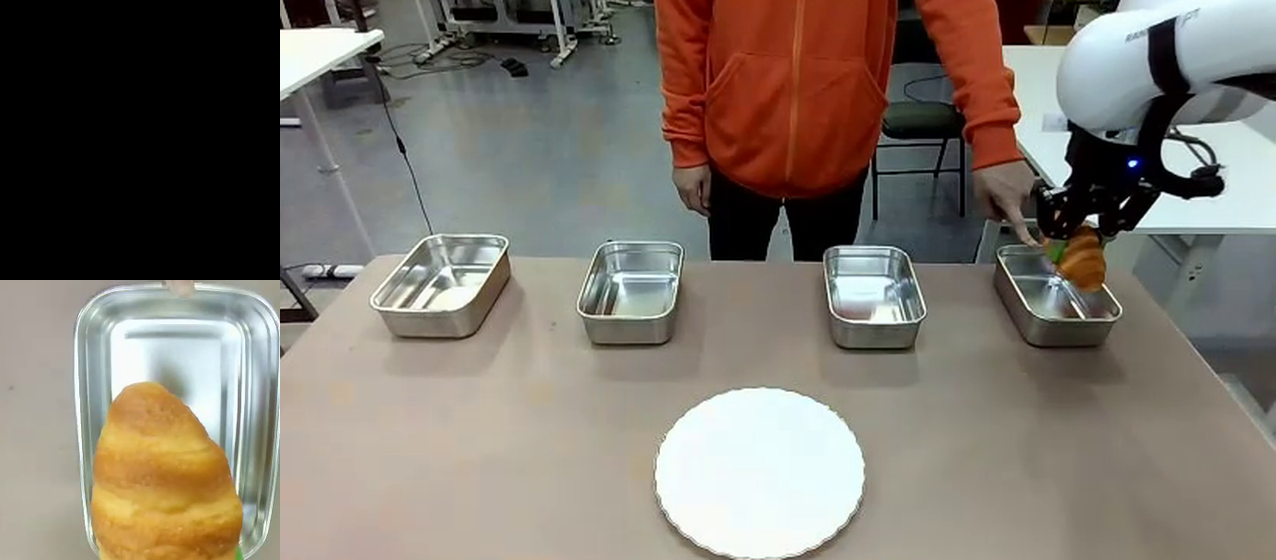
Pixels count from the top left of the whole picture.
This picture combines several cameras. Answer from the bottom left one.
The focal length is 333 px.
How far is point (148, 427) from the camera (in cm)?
10.3
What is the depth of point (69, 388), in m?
0.246
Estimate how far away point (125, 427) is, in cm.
10.5
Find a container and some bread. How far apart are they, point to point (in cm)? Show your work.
Container: at (269, 420), depth ≈ 20.8 cm
Bread: at (165, 513), depth ≈ 10.1 cm
Gap across the image ≈ 8.4 cm
Depth gap = 20.8 - 10.1 = 10.7 cm
Distance = √(gap across the image² + depth gap²) = √(8.4² + 10.7²) = 13.6 cm
